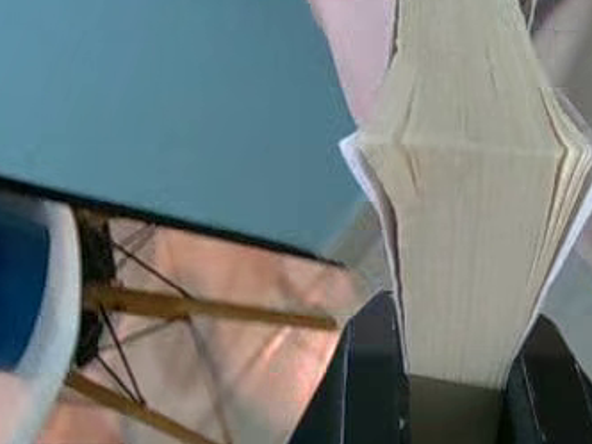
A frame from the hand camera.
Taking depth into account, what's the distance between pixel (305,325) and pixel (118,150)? Pixel (118,150) lies at a distance from pixel (305,325) of about 17.4 inches.
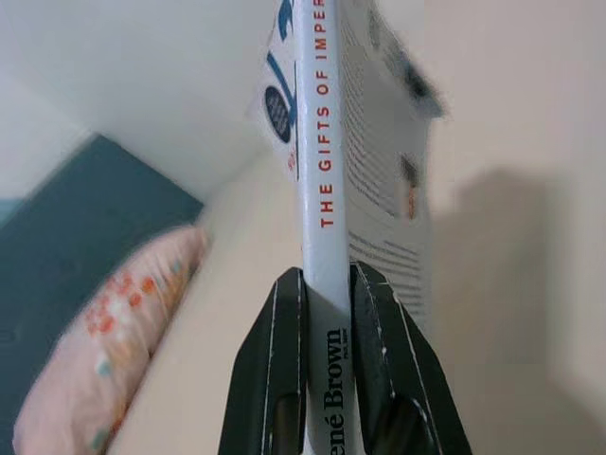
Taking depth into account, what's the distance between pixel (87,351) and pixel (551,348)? Pixel (551,348) lies at a distance from pixel (87,351) of about 33.9 inches.
